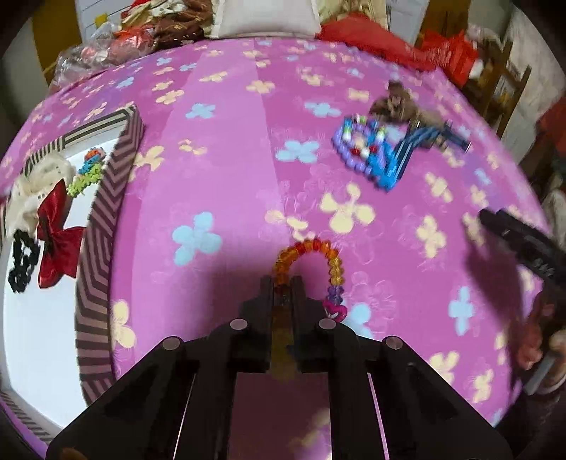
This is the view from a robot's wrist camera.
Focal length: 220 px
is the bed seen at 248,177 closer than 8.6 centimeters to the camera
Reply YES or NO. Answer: NO
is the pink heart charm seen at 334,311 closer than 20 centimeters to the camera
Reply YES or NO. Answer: YES
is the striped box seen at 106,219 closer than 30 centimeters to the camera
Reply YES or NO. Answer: YES
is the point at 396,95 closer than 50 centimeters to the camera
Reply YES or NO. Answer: YES
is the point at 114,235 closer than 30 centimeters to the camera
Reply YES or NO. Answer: YES
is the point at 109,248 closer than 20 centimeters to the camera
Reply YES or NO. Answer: YES
